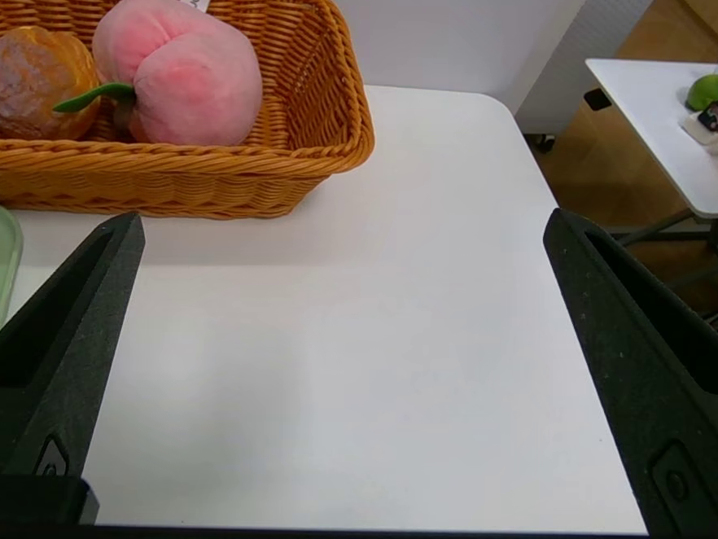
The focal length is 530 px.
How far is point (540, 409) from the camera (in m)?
0.33
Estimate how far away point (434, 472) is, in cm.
29.2
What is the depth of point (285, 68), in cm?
43.4
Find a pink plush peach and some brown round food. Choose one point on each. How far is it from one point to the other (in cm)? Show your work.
Pink plush peach: at (171, 51), depth ≈ 32.2 cm
Brown round food: at (33, 67), depth ≈ 32.0 cm
Offset in the image plane ≈ 8.4 cm
Depth offset = 32.2 - 32.0 = 0.2 cm
Distance = sqrt(offset in the image plane^2 + depth offset^2) = sqrt(8.4^2 + 0.2^2) = 8.4 cm
